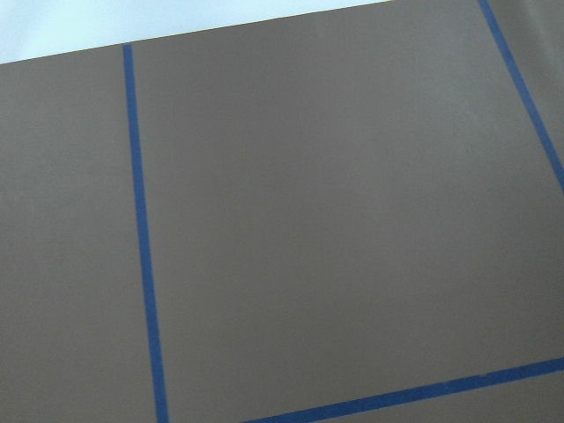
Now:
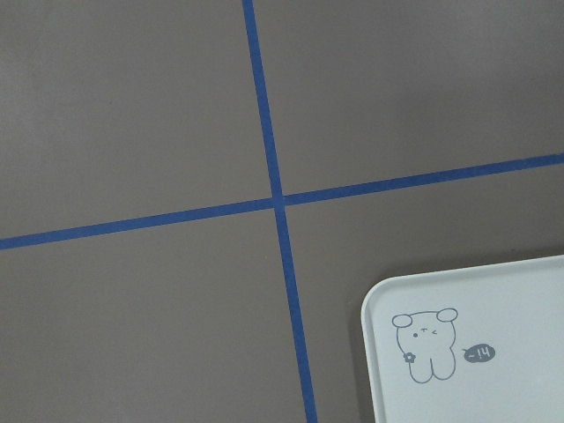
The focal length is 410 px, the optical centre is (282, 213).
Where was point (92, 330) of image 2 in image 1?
out of view
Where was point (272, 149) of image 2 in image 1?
[154, 379]
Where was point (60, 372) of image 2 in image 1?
out of view
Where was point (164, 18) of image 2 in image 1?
[53, 236]
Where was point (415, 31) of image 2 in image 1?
[309, 242]
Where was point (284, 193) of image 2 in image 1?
out of view
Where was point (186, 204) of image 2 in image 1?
out of view
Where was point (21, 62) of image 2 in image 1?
out of view
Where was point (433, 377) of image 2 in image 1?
out of view
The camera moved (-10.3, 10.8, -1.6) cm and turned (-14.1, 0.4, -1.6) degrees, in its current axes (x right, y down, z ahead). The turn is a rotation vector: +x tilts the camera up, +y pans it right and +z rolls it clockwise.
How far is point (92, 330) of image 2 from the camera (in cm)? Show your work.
Match in image 1: out of view, so can't triangulate
Depth by eye ≈ 37.1 cm
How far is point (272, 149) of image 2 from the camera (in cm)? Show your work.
Match in image 1: (154, 379)
Lens distortion: small
Without the rotation = (154, 379) rotated by (14.1, -0.4, 1.6) degrees = (156, 267)
Disparity in y = 267 - 149 = 118 px
Pixels from centre = 267 - 213 = 54 px
Depth = (focal length · move down - pixels from centre · move ahead) / disparity = (410 · 10.8 - 54 · (-1.6)) / 118 = (4428 - (-86.4)) / 118 = 4514.4 / 118 = 38.3 cm
